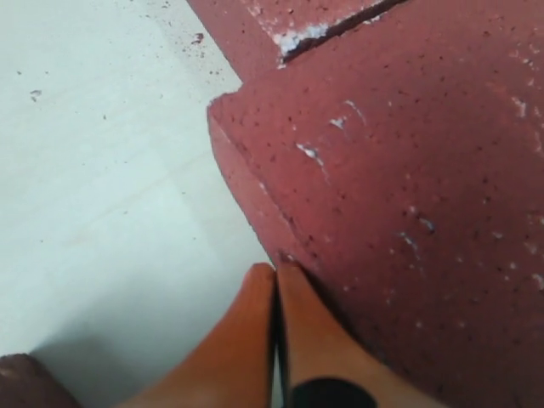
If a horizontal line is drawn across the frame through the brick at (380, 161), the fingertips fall below it.
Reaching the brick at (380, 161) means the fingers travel 0.027 metres to the right, 0.040 metres up and 0.003 metres forward.
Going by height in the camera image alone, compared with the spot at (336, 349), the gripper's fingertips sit higher.
